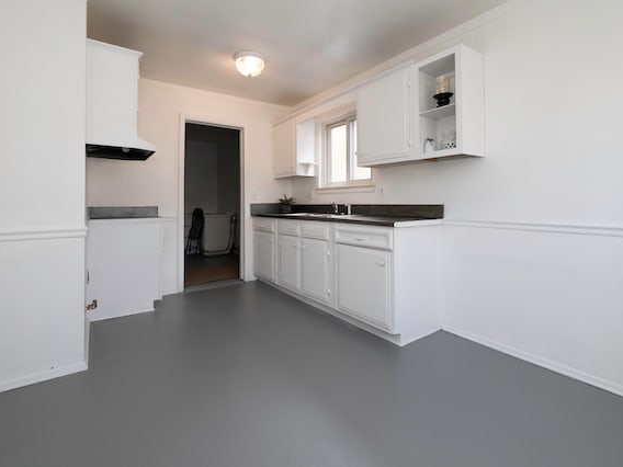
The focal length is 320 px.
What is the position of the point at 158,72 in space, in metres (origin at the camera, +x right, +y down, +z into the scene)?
(-1.63, -1.71, 3.46)

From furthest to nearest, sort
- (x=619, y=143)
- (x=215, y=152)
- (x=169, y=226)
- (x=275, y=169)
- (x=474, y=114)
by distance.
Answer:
(x=215, y=152) → (x=275, y=169) → (x=169, y=226) → (x=474, y=114) → (x=619, y=143)

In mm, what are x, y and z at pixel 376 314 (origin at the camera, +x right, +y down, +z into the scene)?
(489, 602, 2421)

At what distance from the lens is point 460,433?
1.43 metres

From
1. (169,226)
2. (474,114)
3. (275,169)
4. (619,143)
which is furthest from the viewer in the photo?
(275,169)

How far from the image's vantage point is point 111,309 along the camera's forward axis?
2.95m

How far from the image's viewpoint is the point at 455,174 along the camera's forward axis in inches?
101

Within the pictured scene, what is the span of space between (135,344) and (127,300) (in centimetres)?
80

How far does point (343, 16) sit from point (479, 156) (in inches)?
57.2

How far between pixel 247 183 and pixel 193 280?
1.50 meters

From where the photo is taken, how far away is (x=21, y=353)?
1.87 meters

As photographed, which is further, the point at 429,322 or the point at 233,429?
the point at 429,322

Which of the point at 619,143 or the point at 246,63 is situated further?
the point at 246,63

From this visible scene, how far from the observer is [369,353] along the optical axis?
2234mm

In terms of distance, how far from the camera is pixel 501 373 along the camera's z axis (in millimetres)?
1970

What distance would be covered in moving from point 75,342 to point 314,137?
3.21m

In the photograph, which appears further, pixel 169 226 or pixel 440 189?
pixel 169 226

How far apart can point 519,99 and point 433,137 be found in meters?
0.63

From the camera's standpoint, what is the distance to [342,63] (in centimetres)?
323

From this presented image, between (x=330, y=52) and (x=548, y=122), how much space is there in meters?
1.90

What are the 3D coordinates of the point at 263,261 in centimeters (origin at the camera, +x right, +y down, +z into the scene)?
(-60, 35, 411)

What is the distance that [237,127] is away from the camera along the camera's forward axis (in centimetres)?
428

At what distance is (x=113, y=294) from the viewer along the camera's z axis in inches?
116
